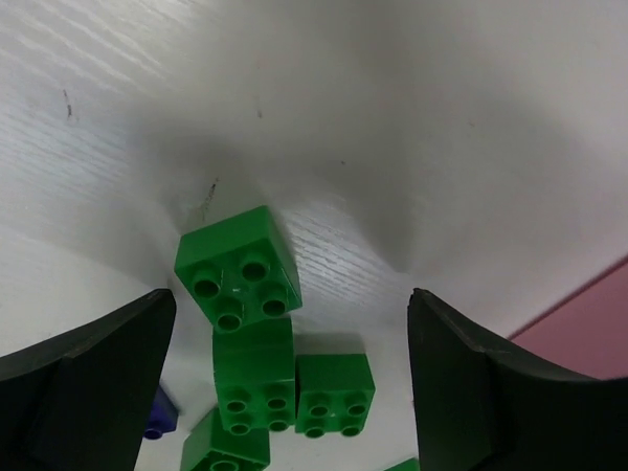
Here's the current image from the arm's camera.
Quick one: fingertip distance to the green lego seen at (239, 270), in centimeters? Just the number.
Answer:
3.2
